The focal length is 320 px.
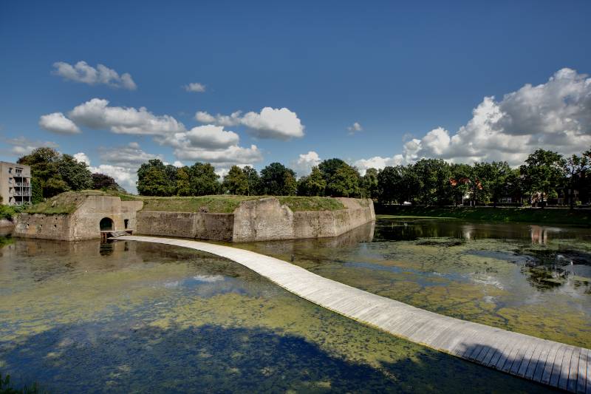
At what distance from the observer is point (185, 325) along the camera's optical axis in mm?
10977

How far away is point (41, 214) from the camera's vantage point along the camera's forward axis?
32.7 metres

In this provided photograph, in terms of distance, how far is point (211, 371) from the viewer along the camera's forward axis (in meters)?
8.30

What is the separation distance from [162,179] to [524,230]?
5958cm

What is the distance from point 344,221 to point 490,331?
29753mm

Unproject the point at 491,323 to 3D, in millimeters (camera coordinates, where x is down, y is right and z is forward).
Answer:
(4235, 6575, 10797)

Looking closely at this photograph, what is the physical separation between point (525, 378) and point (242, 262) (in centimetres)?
1541

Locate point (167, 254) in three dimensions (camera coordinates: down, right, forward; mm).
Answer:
(4185, -9309, 23391)

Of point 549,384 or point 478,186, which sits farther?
point 478,186

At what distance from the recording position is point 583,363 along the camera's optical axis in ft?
25.4

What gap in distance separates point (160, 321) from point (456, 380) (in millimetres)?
9268

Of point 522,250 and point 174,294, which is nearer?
point 174,294

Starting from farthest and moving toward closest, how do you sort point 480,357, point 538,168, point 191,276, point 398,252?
point 538,168 → point 398,252 → point 191,276 → point 480,357

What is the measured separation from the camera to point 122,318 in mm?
11523

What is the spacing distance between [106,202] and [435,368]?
34.0 meters

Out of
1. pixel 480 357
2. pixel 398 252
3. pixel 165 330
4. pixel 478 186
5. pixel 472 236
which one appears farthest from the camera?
pixel 478 186

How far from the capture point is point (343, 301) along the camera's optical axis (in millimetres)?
12789

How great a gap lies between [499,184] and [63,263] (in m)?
64.7

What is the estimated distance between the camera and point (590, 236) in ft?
109

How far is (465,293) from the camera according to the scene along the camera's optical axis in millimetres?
14203

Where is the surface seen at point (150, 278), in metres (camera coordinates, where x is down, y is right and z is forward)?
(4.28, -7.65, 16.97)

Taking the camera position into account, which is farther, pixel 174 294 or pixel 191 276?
pixel 191 276

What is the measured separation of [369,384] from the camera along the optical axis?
301 inches
